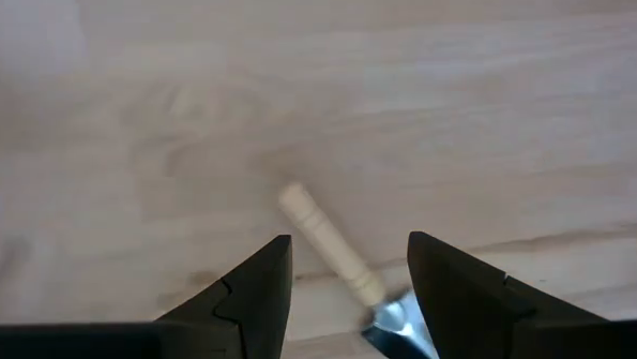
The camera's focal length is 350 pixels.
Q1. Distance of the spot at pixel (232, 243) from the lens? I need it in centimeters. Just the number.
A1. 21

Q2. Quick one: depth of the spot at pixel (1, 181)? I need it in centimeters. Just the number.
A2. 19

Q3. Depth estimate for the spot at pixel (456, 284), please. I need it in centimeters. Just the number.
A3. 8

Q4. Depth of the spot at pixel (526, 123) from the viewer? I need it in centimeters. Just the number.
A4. 23

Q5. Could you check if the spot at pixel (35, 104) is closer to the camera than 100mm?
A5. No

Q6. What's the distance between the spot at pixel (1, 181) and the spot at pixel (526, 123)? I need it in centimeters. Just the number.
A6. 32

